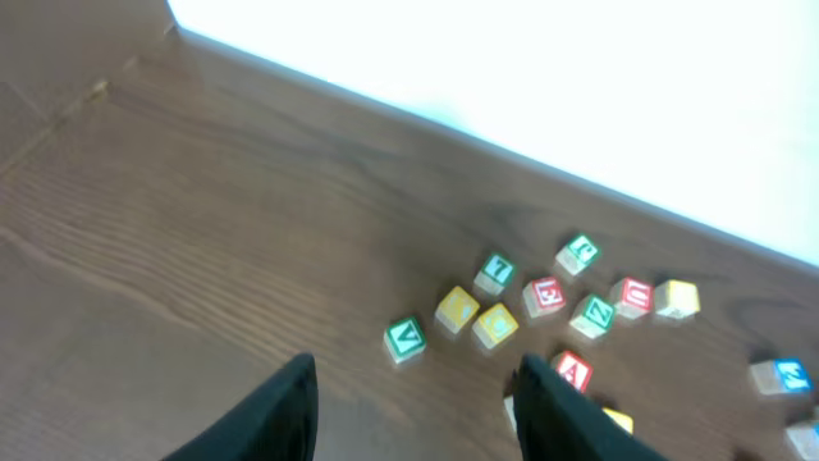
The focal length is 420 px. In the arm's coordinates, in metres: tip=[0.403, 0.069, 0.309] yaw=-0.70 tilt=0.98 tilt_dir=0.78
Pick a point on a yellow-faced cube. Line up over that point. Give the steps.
Yellow-faced cube: pixel (458, 307)
Going straight down, the gripper lands at: (364, 441)
Error right in the image ≈ 0.082 m
Error up in the image ≈ 0.115 m
Image right, in the arm's axes = (cos(yaw), sin(yaw)) = (cos(-0.70), sin(-0.70)) = (0.765, -0.644)
Image up, in the arm's axes = (-sin(yaw), cos(yaw)) = (0.644, 0.765)
Move = error right × image right + error up × image up = 0.082 × (0.765, -0.644) + 0.115 × (0.644, 0.765) = (0.137, 0.035) m
Goal = tip + move = (0.403, 0.069) + (0.137, 0.035) = (0.540, 0.104) m
Distance to move = √(0.137² + 0.035²) = 0.141 m
Lined up before moving (within 0.02 m)? 0.141 ≥ 0.02, so no
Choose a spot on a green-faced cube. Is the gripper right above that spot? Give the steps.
Green-faced cube: pixel (493, 279)
Going straight down, the gripper lands at: (364, 441)
Error right in the image ≈ 0.119 m
Error up in the image ≈ 0.146 m
Image right, in the arm's axes = (cos(yaw), sin(yaw)) = (cos(-0.70), sin(-0.70)) = (0.765, -0.644)
Image up, in the arm's axes = (-sin(yaw), cos(yaw)) = (0.644, 0.765)
Move = error right × image right + error up × image up = 0.119 × (0.765, -0.644) + 0.146 × (0.644, 0.765) = (0.185, 0.035) m
Goal = tip + move = (0.403, 0.069) + (0.185, 0.035) = (0.588, 0.104) m
Distance to move = √(0.185² + 0.035²) = 0.188 m
Lined up (within 0.02 m)? 0.188 ≥ 0.02, so no
